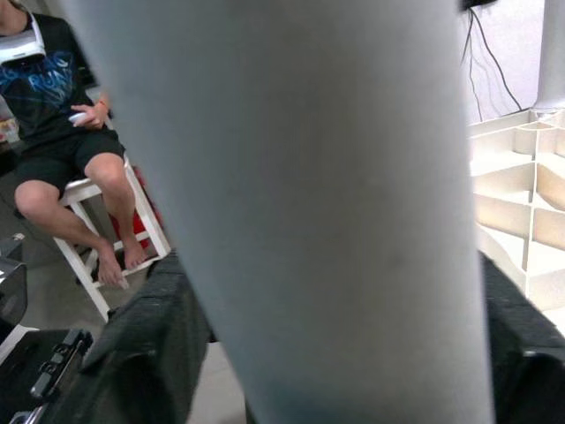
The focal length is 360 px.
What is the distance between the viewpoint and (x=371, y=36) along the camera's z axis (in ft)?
0.152

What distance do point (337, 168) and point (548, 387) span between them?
1.93 inches

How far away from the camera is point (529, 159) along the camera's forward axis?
38.6 cm

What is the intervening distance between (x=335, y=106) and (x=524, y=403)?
5.9 centimetres

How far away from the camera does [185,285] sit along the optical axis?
0.230ft

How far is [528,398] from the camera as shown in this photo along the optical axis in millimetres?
59

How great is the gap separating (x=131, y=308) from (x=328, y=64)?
2.10 inches

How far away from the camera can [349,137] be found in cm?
4.9

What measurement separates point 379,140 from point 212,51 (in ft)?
0.084

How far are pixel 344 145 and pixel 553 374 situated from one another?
0.048 m

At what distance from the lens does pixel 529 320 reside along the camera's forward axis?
0.061 m

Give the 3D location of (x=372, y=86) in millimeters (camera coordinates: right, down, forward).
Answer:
(12, -17, 48)

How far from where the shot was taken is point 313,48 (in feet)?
0.150

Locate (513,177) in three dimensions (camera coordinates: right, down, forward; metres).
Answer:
(0.228, -0.031, 0.348)

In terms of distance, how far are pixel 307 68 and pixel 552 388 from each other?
62 mm

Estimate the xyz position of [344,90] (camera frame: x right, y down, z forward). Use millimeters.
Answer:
(8, -16, 47)

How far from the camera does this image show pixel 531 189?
33.7cm

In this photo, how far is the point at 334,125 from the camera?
0.159 feet
